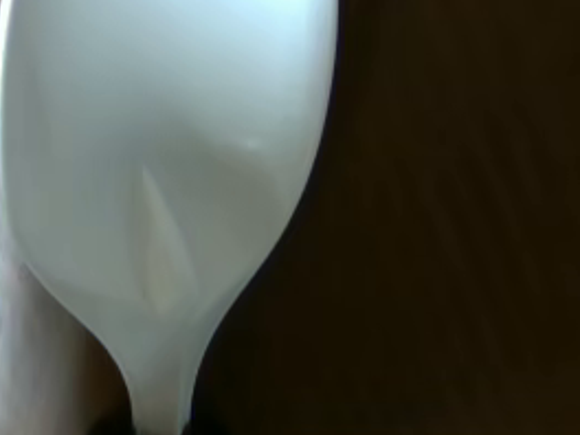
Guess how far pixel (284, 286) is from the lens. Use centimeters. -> It's roughly 9.2 cm from the lens.
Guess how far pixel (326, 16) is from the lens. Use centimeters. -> It's roughly 7.9 cm from the lens.
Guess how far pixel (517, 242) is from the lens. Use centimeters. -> It's roughly 9.7 cm from the lens.
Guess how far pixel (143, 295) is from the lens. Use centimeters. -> It's roughly 8.3 cm from the lens.
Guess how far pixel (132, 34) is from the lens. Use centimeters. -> It's roughly 7.5 cm from the lens.
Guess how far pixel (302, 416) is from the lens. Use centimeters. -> It's roughly 9.8 cm from the lens.
